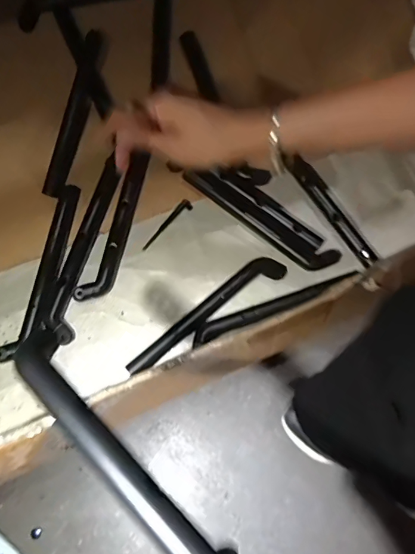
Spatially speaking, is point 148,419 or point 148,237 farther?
point 148,419

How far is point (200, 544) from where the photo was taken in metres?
0.239

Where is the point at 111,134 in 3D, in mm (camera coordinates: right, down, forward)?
(-141, -210, 651)

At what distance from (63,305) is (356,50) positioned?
53.0 cm

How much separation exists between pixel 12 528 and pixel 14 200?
0.486m

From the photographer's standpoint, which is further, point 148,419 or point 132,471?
point 148,419

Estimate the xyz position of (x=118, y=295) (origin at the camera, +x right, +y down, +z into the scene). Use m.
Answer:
(-0.122, 0.026, 0.606)

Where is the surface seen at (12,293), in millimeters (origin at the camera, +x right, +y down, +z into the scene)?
(-263, 22, 596)

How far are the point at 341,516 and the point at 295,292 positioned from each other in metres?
0.337

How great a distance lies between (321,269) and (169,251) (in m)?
0.215

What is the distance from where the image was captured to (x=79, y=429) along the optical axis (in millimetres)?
266

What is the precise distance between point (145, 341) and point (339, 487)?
0.365 meters

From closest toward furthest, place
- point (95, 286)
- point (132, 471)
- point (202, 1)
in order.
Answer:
1. point (132, 471)
2. point (95, 286)
3. point (202, 1)

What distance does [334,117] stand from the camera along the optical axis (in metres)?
0.340

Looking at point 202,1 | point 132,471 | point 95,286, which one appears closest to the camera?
point 132,471

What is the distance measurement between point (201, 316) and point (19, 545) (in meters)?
0.438

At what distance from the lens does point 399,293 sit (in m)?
0.477

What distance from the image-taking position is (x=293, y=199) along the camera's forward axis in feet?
2.107

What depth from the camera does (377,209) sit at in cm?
65.8

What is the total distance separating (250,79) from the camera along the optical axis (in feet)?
2.252

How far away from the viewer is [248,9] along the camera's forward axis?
25.70 inches

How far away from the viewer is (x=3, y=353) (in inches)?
22.34

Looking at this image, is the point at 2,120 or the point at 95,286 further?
the point at 2,120
